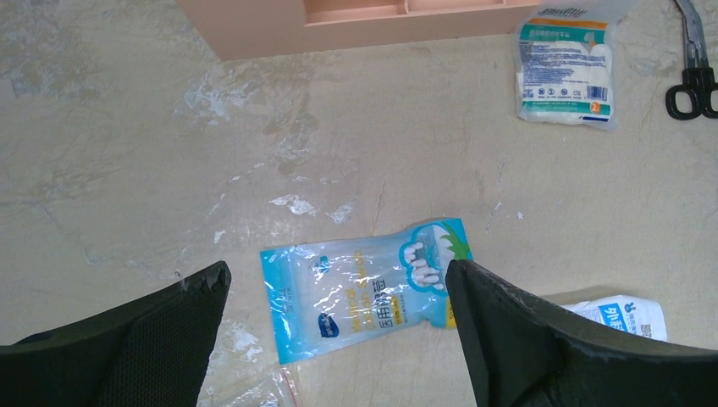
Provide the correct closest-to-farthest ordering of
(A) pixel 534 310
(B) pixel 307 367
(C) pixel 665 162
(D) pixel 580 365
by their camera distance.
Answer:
(D) pixel 580 365 < (A) pixel 534 310 < (B) pixel 307 367 < (C) pixel 665 162

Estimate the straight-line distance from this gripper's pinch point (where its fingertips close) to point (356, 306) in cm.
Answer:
15.6

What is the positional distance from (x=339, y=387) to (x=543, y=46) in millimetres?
345

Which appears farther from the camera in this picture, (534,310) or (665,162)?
(665,162)

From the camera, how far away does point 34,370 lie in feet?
0.198

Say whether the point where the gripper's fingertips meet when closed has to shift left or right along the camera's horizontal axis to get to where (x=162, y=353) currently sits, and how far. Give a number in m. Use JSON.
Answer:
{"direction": "left", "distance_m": 0.047}

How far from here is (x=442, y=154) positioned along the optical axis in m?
0.320

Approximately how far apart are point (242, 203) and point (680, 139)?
398 mm

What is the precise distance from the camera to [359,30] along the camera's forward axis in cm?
30.0

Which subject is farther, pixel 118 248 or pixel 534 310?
pixel 118 248

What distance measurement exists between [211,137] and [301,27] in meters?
0.120

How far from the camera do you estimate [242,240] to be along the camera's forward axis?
0.310m

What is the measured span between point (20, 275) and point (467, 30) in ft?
1.423

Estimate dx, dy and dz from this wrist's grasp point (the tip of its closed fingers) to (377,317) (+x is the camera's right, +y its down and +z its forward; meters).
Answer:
(0.018, 0.064, 0.145)

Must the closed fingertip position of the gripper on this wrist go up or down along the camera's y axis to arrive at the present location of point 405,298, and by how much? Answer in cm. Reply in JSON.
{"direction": "down", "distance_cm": 4.8}

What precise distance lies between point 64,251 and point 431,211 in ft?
1.027

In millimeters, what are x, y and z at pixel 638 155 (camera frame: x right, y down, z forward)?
(249, -47, 327)

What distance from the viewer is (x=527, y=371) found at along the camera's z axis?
91mm

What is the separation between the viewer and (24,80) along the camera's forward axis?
0.311m

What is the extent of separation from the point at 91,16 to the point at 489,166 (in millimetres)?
375

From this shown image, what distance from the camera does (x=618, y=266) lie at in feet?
1.050

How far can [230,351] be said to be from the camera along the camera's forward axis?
303mm

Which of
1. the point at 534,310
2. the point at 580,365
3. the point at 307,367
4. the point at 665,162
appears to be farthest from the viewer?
the point at 665,162

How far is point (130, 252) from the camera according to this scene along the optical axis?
30.5 cm

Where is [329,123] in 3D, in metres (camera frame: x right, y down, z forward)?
(-0.030, -0.073, 0.319)

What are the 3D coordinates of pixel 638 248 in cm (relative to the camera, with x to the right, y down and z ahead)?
(24.5, 3.7, 32.2)

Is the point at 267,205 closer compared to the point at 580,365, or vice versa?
the point at 580,365
